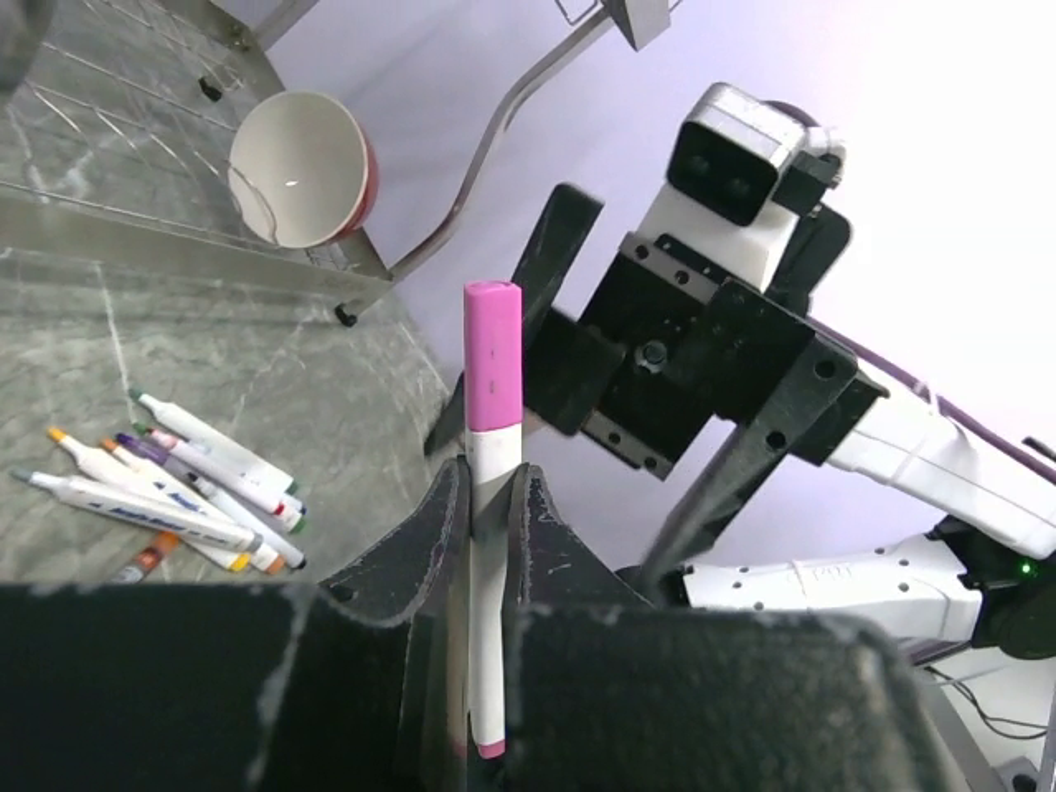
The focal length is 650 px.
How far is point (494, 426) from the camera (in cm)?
13.1
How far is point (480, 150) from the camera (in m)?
0.55
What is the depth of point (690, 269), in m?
0.27
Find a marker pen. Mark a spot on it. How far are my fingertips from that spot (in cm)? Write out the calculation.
Where the fingertips would meet: pixel (500, 477), depth ≈ 14.9 cm
Marker pen: pixel (170, 413), depth ≈ 35.2 cm
Forward = object depth - fingertip depth = 35.2 - 14.9 = 20.3 cm
Right of the fingertips ≈ -18.9 cm
Down from the fingertips ≈ -1.1 cm
Total distance = √(forward² + right² + down²) = √(20.3² + (-18.9)² + (-1.1)²) = 27.8 cm
